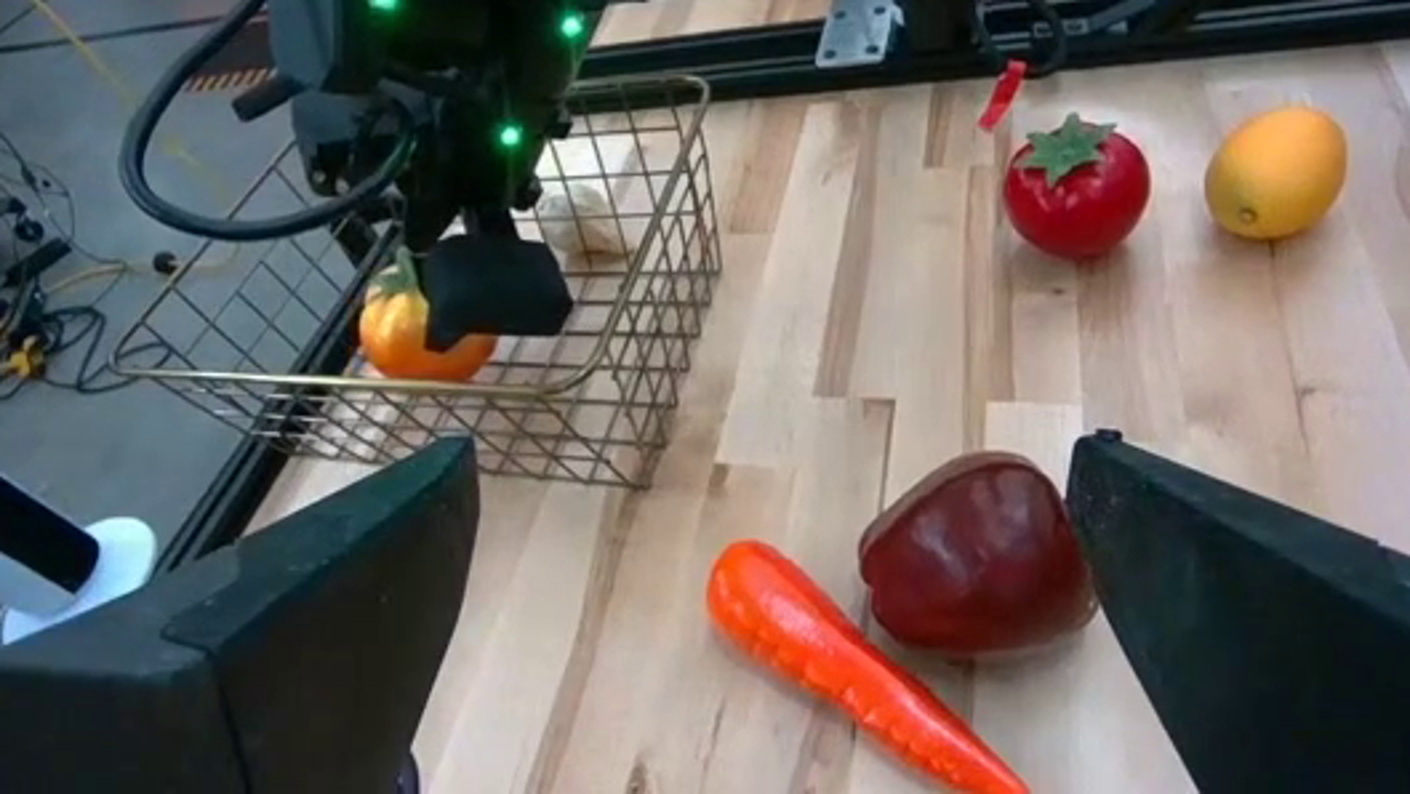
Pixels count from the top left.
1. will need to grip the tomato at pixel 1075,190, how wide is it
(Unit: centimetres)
Approximately 6.9 centimetres.
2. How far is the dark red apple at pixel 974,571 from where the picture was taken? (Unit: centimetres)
Approximately 30.3 centimetres.
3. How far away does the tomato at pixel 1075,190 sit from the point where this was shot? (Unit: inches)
Approximately 16.9 inches.
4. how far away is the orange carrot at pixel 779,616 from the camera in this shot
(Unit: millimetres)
Approximately 340 millimetres.
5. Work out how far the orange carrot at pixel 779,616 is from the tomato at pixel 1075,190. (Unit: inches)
Approximately 10.1 inches.
